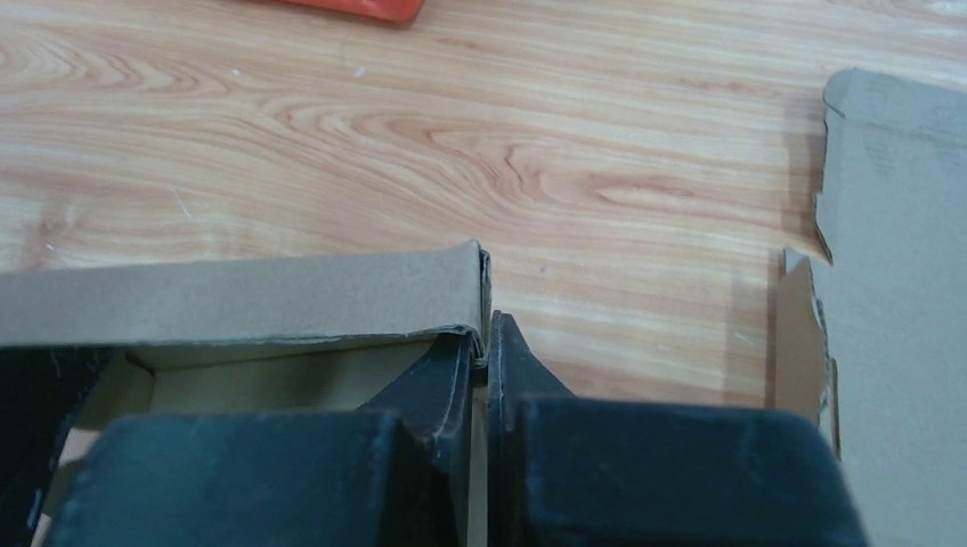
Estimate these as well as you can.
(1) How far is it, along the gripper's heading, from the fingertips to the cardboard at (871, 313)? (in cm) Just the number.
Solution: 3.4
